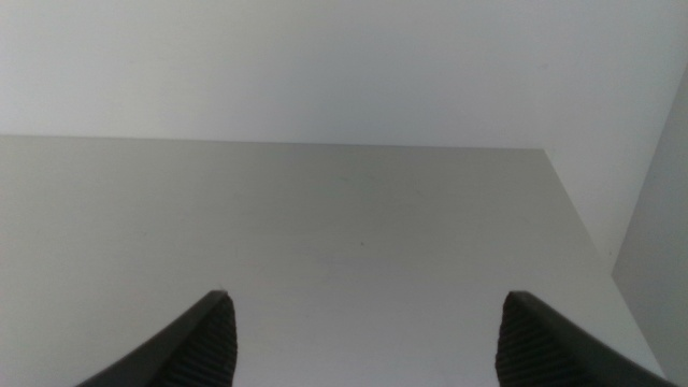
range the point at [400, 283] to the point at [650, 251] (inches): 16.4
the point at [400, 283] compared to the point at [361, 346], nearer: point at [361, 346]
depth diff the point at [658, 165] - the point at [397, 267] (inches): 6.8
